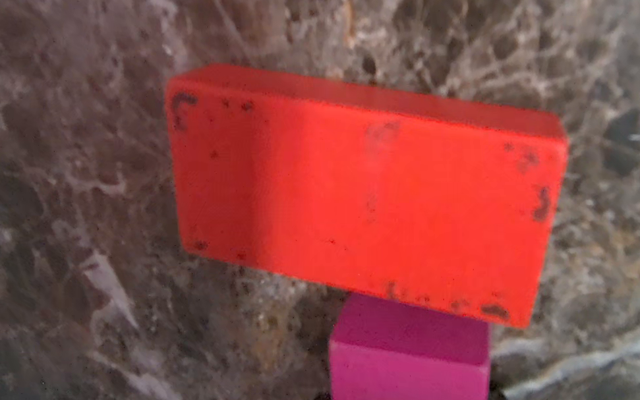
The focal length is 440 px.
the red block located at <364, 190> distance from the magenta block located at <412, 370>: 33 mm
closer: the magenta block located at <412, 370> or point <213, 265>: The magenta block located at <412, 370>
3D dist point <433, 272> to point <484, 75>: 31 mm
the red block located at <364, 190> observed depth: 68 mm
